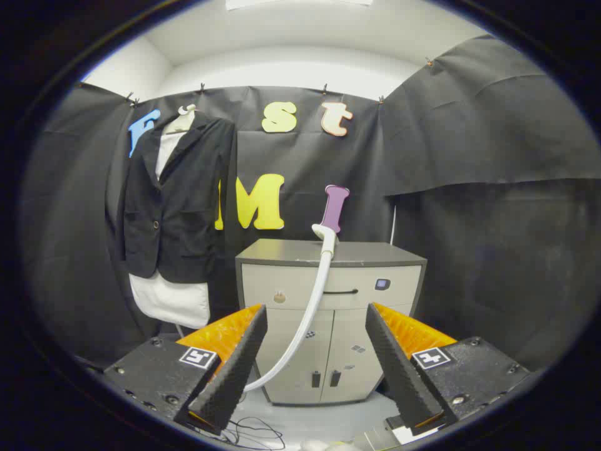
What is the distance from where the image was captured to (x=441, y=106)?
48.2 cm

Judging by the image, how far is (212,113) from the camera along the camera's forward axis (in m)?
0.97

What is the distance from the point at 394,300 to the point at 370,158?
2.841ft

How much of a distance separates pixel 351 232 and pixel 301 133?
688mm

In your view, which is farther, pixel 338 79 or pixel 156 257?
pixel 338 79

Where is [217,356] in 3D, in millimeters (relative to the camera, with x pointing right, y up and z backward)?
(-41, -70, -68)

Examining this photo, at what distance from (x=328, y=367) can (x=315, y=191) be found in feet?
2.99

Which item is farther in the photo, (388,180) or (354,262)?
(388,180)

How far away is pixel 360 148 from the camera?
40.24 inches

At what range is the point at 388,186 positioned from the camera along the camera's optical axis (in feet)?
3.20

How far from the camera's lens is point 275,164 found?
1.01m

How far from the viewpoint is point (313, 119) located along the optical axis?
3.320ft

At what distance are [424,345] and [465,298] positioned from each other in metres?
0.68

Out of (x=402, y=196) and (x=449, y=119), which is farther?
(x=402, y=196)

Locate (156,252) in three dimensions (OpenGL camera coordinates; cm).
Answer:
(-44.9, -9.2, -49.7)

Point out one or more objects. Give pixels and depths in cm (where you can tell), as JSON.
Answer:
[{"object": "white steamer hose", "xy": [312, 307]}, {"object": "dark jacket", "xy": [177, 200], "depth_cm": 52.9}, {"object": "plain white ceiling", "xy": [302, 37]}]

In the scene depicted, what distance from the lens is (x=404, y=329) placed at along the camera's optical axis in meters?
0.09

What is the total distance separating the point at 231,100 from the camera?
0.97 metres
